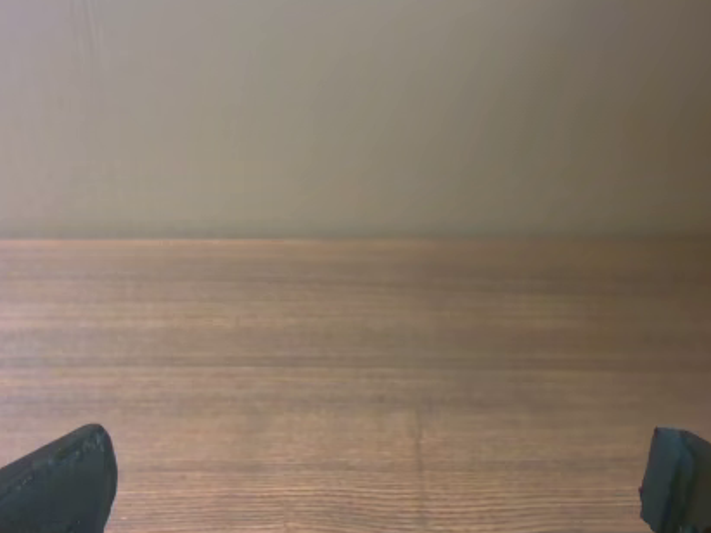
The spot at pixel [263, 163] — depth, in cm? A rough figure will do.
61 centimetres
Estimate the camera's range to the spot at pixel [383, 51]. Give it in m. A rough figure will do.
0.56 metres
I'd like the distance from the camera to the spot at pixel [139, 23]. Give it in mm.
545 millimetres
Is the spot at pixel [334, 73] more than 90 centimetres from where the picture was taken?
No
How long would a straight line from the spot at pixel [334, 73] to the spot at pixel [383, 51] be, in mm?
54 millimetres
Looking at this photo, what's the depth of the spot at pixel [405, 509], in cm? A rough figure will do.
31 centimetres
